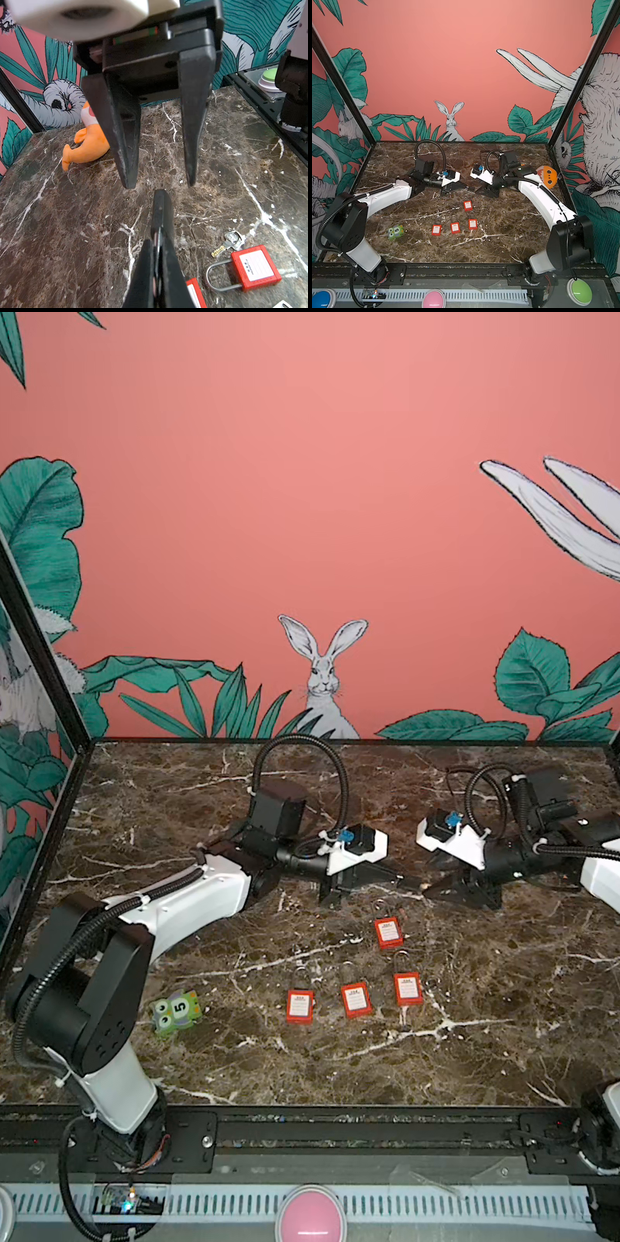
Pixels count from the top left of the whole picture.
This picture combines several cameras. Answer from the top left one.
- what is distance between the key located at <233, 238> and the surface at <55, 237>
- roughly 31.3cm
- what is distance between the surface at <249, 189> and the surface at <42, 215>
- roughly 41.4cm
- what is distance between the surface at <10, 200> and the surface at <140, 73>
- roughly 48.2cm
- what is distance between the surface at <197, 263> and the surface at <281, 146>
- roughly 27.6cm
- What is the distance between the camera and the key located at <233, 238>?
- 26.7cm.
